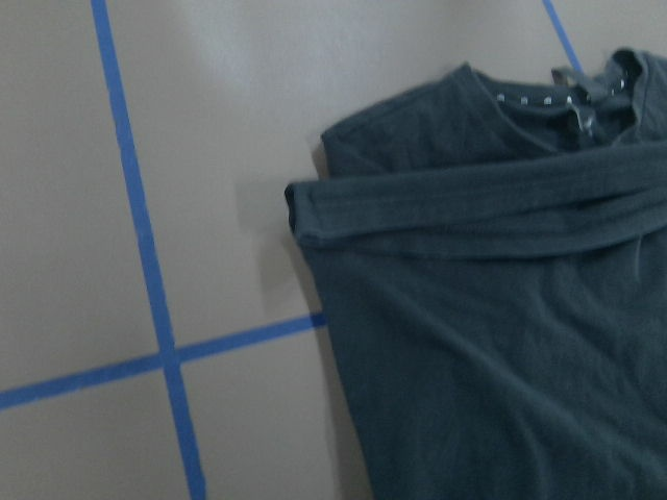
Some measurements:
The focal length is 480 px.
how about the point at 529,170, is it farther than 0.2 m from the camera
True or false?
true
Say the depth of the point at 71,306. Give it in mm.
288 mm
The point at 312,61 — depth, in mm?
380 mm
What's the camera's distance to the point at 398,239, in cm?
34.2 cm
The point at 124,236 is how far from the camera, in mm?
307 mm
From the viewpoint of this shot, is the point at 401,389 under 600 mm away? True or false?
true
